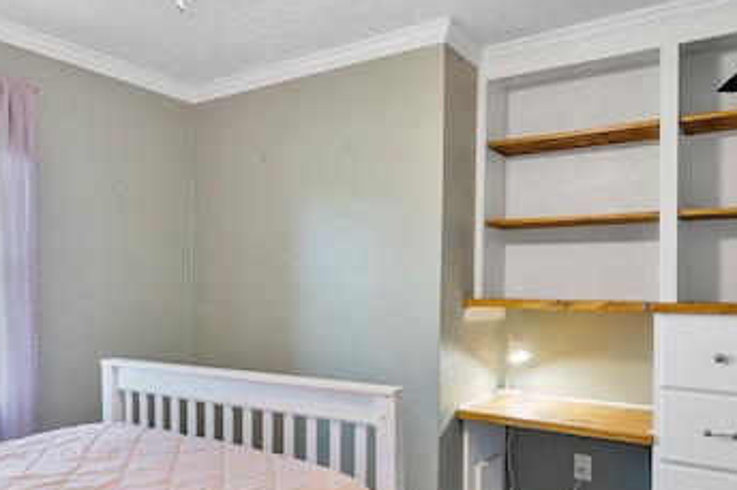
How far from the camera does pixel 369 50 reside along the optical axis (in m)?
3.00

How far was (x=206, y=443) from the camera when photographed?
6.58ft

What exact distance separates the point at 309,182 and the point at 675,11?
171cm

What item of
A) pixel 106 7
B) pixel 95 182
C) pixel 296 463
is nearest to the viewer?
pixel 296 463

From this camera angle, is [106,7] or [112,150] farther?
[112,150]

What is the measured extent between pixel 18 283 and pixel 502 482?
2.47 metres

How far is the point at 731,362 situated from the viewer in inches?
88.9

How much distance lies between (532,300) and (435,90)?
1.01 metres

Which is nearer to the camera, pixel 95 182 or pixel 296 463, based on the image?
pixel 296 463

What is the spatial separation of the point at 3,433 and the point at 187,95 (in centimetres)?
202

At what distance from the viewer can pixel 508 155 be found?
3.27 meters

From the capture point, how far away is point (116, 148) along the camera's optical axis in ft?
10.5

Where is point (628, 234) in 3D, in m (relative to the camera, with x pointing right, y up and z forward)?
(1.19, 0.04, 3.00)

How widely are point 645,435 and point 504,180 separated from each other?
1420 millimetres

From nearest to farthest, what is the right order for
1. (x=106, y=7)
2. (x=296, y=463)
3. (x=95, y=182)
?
(x=296, y=463) < (x=106, y=7) < (x=95, y=182)

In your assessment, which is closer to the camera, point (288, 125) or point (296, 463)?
point (296, 463)

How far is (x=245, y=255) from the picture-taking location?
3387mm

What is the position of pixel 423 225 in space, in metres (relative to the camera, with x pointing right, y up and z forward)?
(0.24, 0.08, 2.83)

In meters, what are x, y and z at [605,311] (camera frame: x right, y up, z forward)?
(1.01, -0.29, 2.76)

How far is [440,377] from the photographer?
107 inches

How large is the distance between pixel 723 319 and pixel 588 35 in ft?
4.39

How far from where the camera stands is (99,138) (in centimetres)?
313

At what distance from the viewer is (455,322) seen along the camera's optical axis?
287 centimetres
